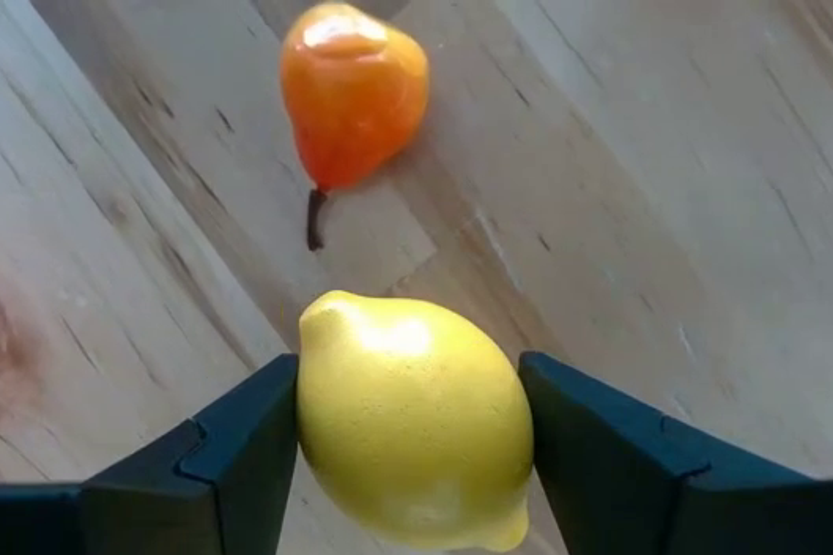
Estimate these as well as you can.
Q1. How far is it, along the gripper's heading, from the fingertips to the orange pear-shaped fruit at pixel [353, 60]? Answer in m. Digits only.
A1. 0.008

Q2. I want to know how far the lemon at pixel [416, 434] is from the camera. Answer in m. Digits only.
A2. 0.083

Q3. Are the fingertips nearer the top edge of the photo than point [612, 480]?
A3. yes

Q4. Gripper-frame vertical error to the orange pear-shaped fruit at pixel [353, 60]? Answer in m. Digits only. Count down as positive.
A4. -0.061

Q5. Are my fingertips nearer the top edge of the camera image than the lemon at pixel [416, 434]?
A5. yes

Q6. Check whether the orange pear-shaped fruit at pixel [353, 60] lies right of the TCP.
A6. no

